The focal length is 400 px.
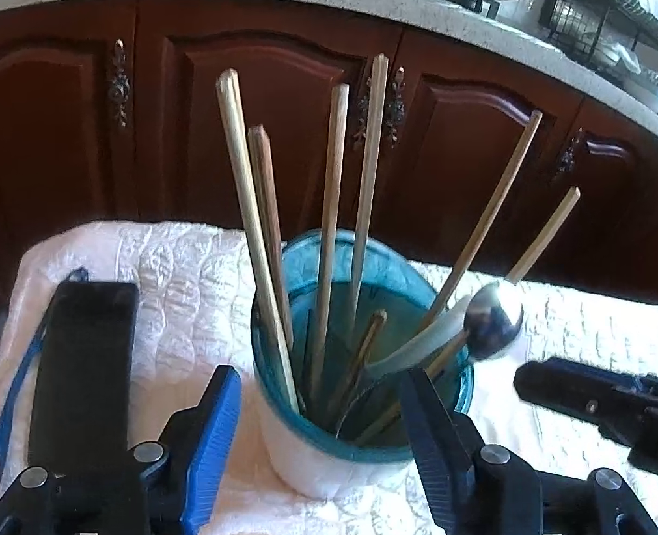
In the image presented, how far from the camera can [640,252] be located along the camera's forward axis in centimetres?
83.0

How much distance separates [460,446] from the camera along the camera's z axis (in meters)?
0.080

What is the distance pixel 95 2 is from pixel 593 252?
3.877 feet

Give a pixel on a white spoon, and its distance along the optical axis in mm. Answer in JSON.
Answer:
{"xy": [416, 345], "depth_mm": 215}

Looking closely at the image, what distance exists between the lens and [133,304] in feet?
0.922

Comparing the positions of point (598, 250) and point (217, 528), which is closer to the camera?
point (217, 528)

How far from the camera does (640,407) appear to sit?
9.5 centimetres

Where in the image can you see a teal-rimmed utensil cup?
(357, 444)

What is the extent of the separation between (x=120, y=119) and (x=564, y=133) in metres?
0.789

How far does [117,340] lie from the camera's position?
10.18 inches

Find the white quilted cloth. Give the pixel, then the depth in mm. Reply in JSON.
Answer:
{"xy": [194, 274], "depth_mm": 302}

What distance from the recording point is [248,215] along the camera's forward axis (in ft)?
0.485

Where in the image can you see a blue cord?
(4, 417)

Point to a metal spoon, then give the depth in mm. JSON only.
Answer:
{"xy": [492, 318], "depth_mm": 188}

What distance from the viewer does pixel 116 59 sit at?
1.533 feet

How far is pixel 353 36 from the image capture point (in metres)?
0.512

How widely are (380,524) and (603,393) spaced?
6.99 inches

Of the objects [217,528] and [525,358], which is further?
[525,358]

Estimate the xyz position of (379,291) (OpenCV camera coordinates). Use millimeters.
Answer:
(29, 14, 235)

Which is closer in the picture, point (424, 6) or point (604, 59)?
point (424, 6)

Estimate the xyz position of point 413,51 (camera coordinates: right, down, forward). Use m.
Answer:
(0.129, -0.326, 0.536)

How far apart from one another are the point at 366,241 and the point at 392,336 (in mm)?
61
